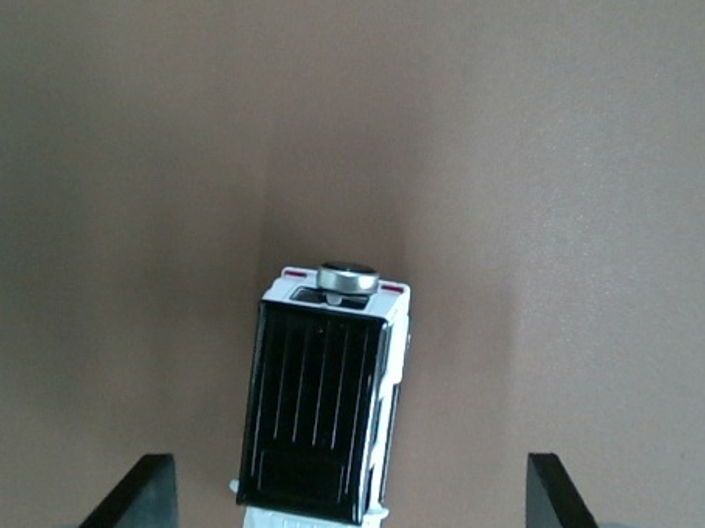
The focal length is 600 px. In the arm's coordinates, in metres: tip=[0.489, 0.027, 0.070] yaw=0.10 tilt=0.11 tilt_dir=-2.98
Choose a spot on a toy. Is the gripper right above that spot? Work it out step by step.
Toy: at (331, 343)
Going straight down, the gripper lands at: (368, 420)
Gap right in the picture ≈ -0.012 m
Gap up in the picture ≈ 0.025 m
Picture right, in the arm's axes = (cos(yaw), sin(yaw)) = (cos(0.10), sin(0.10)) = (0.995, 0.100)
Picture up, in the arm's axes = (-sin(yaw), cos(yaw)) = (-0.100, 0.995)
Move = gap right × picture right + gap up × picture up = -0.012 × (0.995, 0.100) + 0.025 × (-0.100, 0.995) = (-0.014, 0.024) m
Goal = tip + move = (0.489, 0.027) + (-0.014, 0.024) = (0.475, 0.051) m
Distance to move = √((-0.014)² + 0.024²) = 0.028 m
Lined up (within 0.02 m)? 0.028 ≥ 0.02, so no
